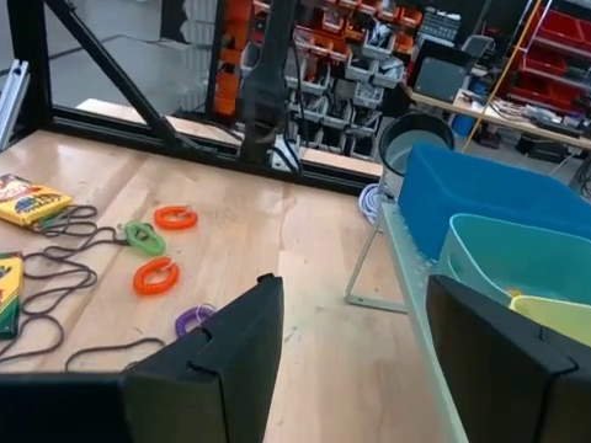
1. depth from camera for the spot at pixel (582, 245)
~324 millimetres
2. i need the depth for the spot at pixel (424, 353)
~266 millimetres
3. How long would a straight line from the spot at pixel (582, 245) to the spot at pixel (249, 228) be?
~403 millimetres
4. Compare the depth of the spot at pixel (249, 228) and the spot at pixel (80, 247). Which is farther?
the spot at pixel (249, 228)
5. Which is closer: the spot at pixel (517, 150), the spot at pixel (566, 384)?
the spot at pixel (566, 384)
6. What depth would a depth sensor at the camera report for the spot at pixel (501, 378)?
~68 millimetres
